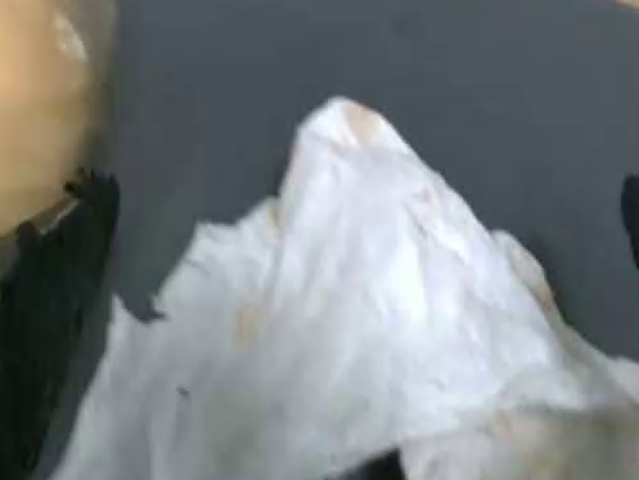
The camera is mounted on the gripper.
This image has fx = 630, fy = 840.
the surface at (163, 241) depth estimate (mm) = 151
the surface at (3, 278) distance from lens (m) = 0.089
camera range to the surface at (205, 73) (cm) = 18.1
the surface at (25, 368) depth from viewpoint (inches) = 3.7
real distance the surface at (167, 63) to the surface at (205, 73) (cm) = 1.1
